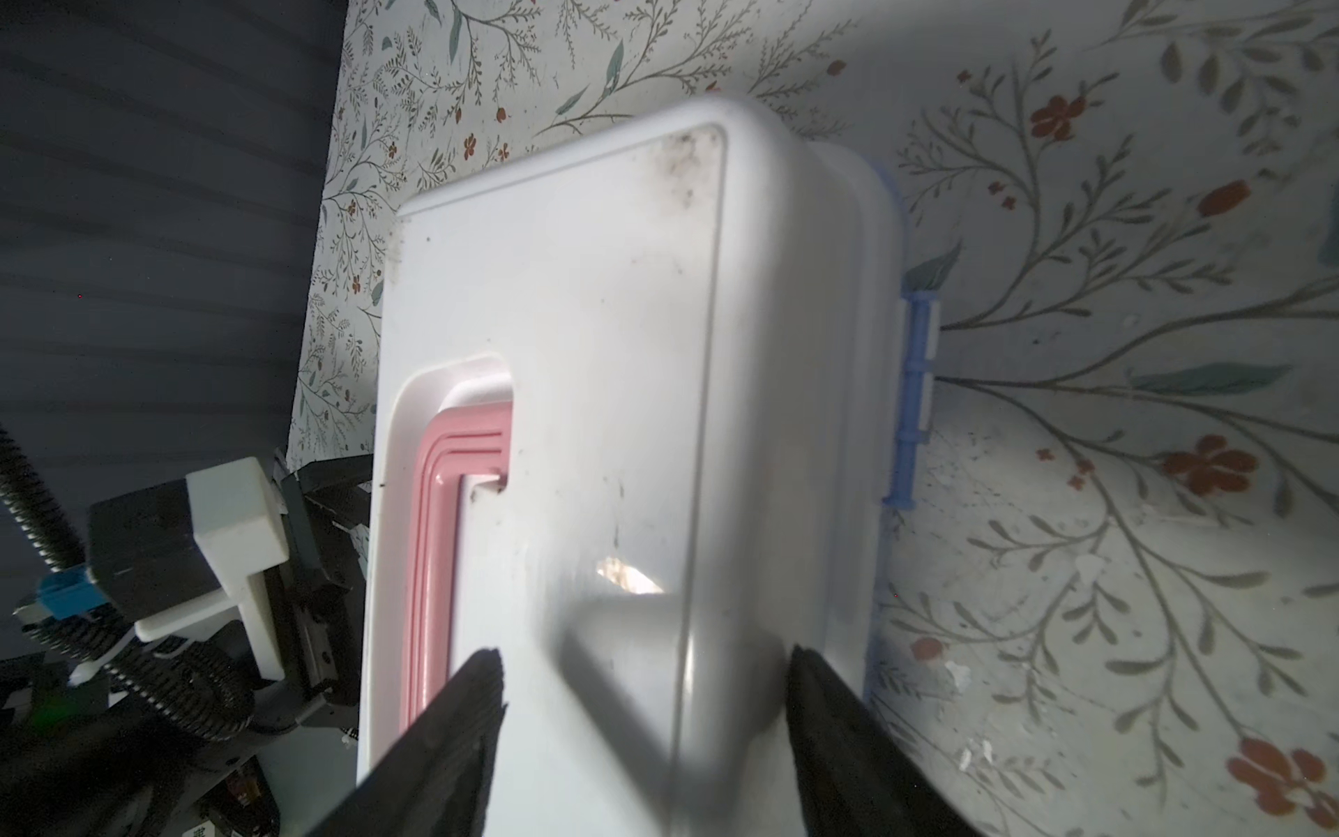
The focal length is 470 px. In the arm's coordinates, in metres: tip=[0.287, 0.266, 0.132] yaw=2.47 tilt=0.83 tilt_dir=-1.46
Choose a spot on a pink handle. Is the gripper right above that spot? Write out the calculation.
Pink handle: at (467, 437)
Where the gripper would land: (640, 676)
Gap right in the image ~ -0.060 m
Gap up in the image ~ 0.046 m
Image right, in the arm's axes = (cos(yaw), sin(yaw)) = (cos(2.47), sin(2.47)) = (-0.783, 0.622)
Image up, in the arm's axes = (-sin(yaw), cos(yaw)) = (-0.622, -0.783)
Move = gap right * image right + gap up * image up = -0.060 * (-0.783, 0.622) + 0.046 * (-0.622, -0.783) = (0.018, -0.073) m
Target = tip + move = (0.287, 0.266) + (0.018, -0.073) = (0.305, 0.193) m
Distance to move = sqrt(0.018**2 + (-0.073)**2) = 0.075 m
Lined up (within 0.02 m)? 0.075 >= 0.02, so no
